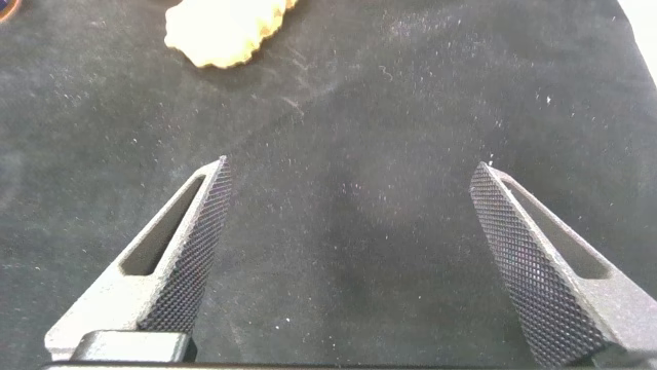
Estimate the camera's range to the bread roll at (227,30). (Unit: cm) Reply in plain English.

Along the camera's viewing axis, the bread roll at (227,30) is 21.9 centimeters out.

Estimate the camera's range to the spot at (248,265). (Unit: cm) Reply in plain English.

Along the camera's viewing axis, the spot at (248,265) is 17.9 centimeters out.

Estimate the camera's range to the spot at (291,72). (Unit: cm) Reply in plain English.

Along the camera's viewing axis, the spot at (291,72) is 23.1 centimeters out.

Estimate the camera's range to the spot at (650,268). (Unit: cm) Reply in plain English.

Along the camera's viewing axis, the spot at (650,268) is 17.8 centimeters out.

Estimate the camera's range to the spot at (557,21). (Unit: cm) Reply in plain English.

Along the camera's viewing axis, the spot at (557,21) is 25.5 centimeters out.

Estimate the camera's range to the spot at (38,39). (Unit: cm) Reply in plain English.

Along the camera's viewing axis, the spot at (38,39) is 23.9 centimeters out.

